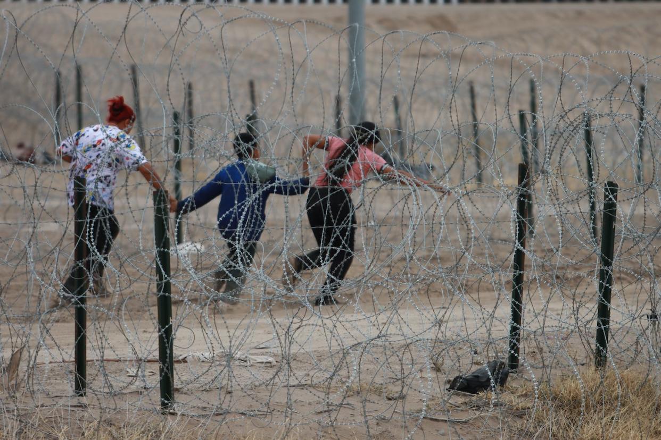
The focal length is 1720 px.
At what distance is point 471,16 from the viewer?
69.1 meters

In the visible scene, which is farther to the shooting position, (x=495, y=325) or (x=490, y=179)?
(x=490, y=179)

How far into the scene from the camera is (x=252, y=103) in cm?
2109

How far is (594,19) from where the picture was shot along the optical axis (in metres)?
70.7

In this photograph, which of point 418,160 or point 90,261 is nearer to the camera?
point 90,261

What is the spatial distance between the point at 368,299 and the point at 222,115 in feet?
16.2

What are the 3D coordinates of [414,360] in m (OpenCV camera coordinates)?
(0.48, 0.80, 9.80)

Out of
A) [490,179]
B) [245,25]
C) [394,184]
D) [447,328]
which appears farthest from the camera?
[245,25]

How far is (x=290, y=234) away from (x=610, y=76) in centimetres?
3891

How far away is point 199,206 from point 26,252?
4124 millimetres

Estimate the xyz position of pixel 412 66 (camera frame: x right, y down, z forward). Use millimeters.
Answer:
(2472, -4663, 51937)

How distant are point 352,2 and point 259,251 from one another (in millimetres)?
11041

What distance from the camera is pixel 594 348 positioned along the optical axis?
10.2 meters

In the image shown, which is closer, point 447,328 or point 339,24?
point 447,328

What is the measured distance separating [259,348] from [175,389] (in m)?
1.66

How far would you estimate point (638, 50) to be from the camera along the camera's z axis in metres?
62.1

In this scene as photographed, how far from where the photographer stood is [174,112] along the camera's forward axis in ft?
50.9

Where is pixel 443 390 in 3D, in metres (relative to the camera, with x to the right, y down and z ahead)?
(0.59, 0.89, 8.98)

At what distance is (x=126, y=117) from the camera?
1181 centimetres

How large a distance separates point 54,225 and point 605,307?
36.1 feet

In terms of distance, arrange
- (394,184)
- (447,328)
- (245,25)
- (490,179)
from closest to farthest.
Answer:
(394,184) < (447,328) < (490,179) < (245,25)

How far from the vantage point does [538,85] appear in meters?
9.66

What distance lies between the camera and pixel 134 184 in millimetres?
7941
